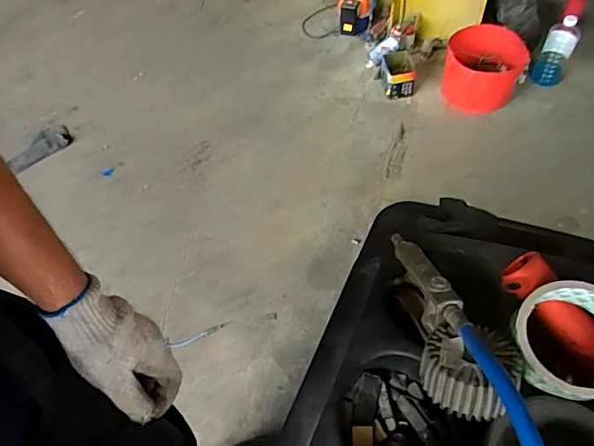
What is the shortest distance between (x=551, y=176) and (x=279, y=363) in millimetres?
1096

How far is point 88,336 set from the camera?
0.415 m

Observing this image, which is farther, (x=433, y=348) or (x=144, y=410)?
(x=144, y=410)

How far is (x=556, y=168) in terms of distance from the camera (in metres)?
1.696

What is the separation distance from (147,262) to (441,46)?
1449 mm

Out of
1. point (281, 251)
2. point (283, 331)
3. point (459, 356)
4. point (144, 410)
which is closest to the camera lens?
point (459, 356)

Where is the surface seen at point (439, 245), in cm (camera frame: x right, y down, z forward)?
(14.7, 2.3, 50.9)

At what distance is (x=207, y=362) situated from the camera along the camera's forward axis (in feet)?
4.281

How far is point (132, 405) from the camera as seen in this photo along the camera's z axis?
445 mm

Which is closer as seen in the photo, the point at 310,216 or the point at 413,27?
the point at 310,216

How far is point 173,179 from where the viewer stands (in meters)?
1.755

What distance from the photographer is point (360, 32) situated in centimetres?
206.4

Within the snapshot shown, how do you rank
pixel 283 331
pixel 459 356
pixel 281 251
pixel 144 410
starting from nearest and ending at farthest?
pixel 459 356
pixel 144 410
pixel 283 331
pixel 281 251

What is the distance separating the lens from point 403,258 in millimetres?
496

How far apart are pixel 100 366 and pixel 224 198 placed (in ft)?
3.996

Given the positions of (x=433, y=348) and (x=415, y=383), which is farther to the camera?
(x=415, y=383)

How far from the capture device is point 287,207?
1.647 metres

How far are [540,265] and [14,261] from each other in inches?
17.20

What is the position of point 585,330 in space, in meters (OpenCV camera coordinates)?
(0.247, 0.092, 0.428)

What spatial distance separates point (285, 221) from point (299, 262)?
0.554 ft

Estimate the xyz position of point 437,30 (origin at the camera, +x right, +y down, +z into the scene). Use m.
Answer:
(0.677, -0.928, 2.389)

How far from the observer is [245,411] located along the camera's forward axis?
1.234 meters

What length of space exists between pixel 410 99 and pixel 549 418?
64.62 inches
